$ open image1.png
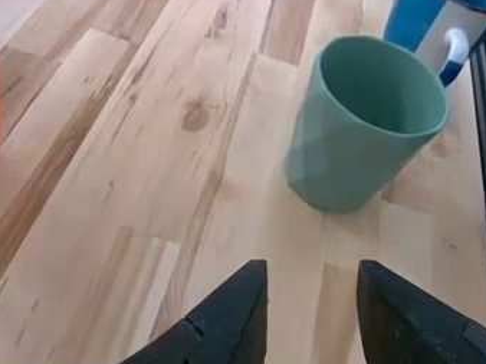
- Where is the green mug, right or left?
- Right.
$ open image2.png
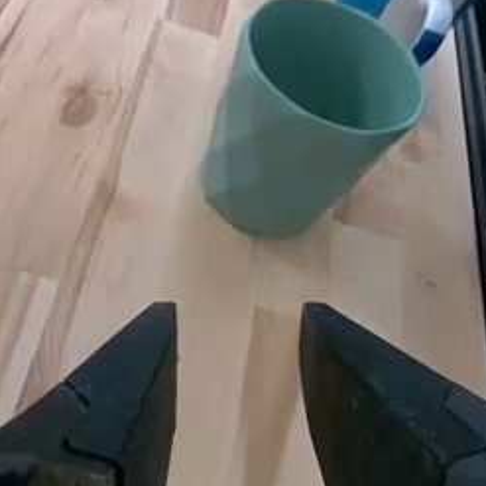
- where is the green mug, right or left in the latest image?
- Right.
